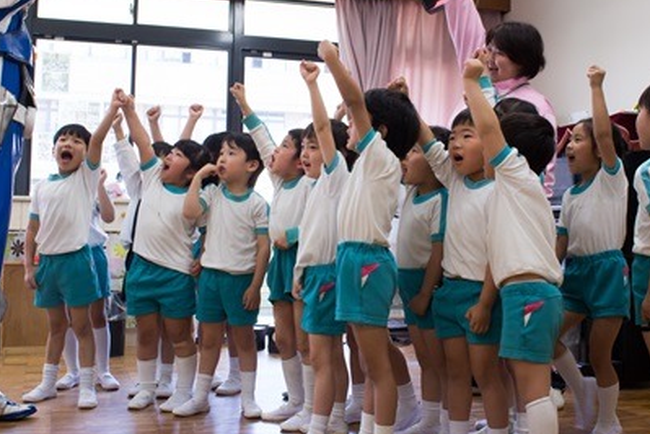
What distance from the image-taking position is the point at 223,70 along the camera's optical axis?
6355 mm

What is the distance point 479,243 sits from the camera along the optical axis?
7.70ft

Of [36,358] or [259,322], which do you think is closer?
[36,358]

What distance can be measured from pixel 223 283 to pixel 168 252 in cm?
29

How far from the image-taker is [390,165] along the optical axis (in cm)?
230

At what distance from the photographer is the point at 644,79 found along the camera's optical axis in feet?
16.5

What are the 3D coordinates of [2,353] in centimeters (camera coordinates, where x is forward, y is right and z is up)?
(486, -192, -81)

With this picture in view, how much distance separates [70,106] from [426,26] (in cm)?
288

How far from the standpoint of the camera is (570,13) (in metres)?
5.81

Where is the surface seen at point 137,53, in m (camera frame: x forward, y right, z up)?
(6.14, -1.44, 1.26)

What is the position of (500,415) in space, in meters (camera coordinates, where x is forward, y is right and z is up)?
(2.35, 0.51, -0.57)

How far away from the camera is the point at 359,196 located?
2317 mm

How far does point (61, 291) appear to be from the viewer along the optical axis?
3.41 m

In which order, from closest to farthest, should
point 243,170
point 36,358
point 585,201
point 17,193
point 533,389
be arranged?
point 533,389 → point 585,201 → point 243,170 → point 36,358 → point 17,193

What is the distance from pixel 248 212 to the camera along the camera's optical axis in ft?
10.3

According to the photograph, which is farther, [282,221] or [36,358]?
[36,358]

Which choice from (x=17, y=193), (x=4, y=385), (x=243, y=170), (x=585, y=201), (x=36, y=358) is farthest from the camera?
(x=17, y=193)

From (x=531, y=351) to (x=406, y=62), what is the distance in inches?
183

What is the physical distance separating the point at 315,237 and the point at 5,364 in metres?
2.62

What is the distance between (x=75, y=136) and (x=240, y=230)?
922mm

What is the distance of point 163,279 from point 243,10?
11.9 feet

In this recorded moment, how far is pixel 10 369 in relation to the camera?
4.29 metres

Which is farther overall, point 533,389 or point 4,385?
point 4,385
